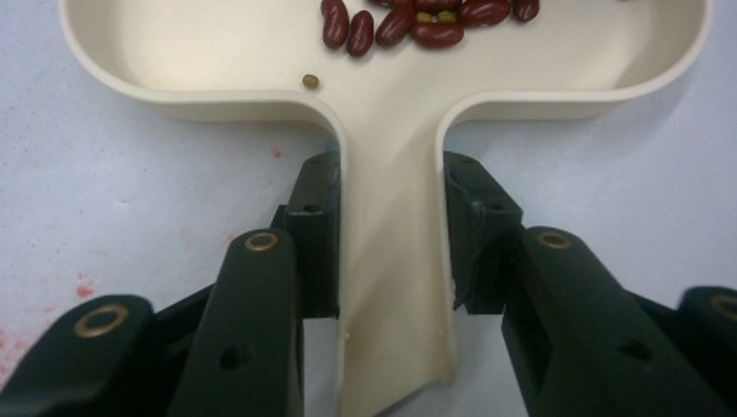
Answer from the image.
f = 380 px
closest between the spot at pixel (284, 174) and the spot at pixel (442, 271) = spot at pixel (442, 271)
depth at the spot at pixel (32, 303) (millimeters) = 109
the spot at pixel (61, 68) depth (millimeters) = 122
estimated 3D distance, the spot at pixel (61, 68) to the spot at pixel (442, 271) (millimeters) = 136
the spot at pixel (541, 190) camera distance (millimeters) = 111
